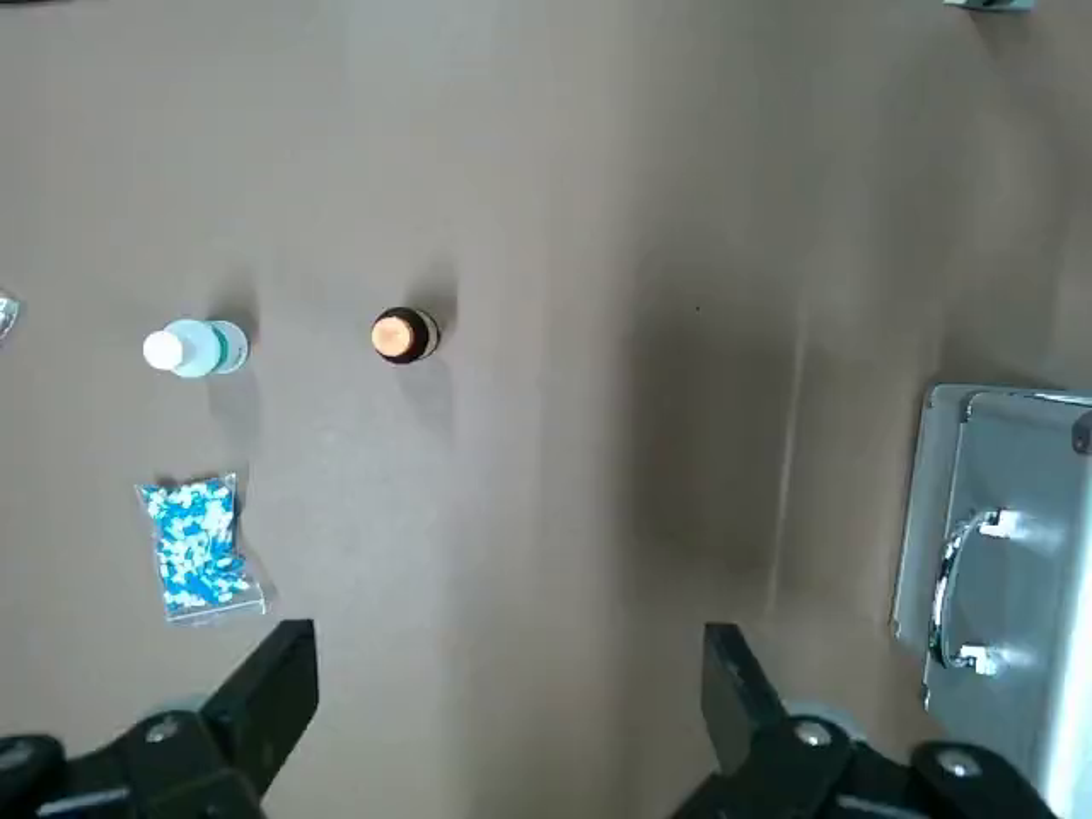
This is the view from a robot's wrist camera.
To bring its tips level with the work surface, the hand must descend 45 centimeters.
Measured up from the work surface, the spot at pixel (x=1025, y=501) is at 21 centimeters.
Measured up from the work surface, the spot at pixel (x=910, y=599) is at 3 centimeters.
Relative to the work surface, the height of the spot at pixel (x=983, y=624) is 20 centimeters.
